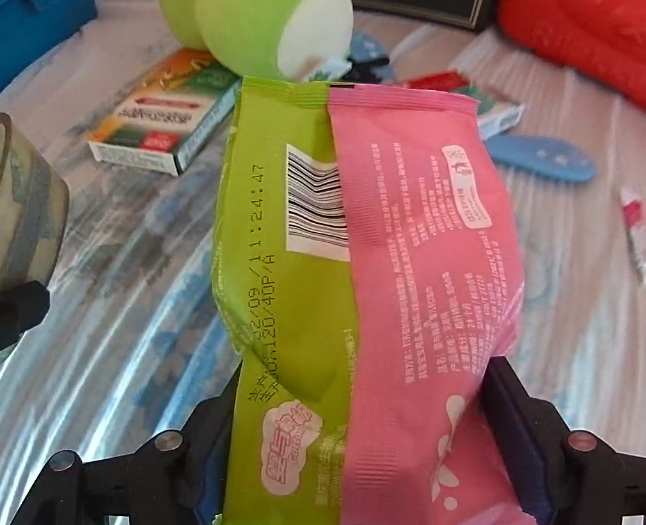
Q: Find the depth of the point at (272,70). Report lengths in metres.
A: It's 0.241 metres away.
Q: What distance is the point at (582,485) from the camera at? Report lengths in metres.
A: 0.053 metres from the camera.
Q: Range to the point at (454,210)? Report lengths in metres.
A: I'd say 0.112 metres.
